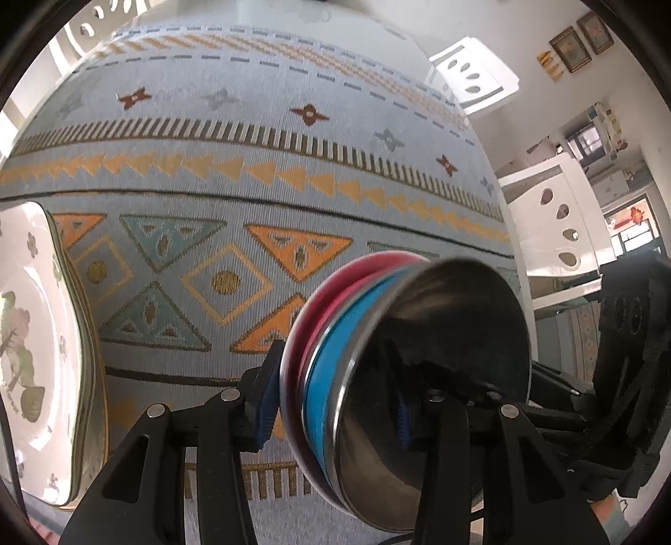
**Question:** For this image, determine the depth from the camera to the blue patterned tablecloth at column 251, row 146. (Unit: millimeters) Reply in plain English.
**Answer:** Maybe 194 mm.

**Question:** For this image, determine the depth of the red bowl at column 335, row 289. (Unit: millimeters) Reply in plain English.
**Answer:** Maybe 113 mm.

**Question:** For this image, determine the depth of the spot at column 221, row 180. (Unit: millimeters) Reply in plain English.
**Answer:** Maybe 175 mm.

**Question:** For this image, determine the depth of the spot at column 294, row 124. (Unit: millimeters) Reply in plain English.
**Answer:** Maybe 220 mm.

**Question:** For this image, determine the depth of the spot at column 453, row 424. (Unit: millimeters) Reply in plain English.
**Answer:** Maybe 61 mm.

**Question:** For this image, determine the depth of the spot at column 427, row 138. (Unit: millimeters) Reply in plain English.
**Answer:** Maybe 310 mm.

